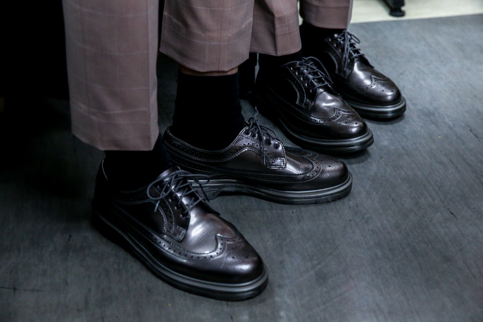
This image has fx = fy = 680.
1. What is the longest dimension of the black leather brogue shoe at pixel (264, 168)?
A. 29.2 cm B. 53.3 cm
A
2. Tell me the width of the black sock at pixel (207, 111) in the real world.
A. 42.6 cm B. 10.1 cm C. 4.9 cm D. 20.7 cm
B
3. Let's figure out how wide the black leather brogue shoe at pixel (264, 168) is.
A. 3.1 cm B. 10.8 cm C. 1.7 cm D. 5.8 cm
B
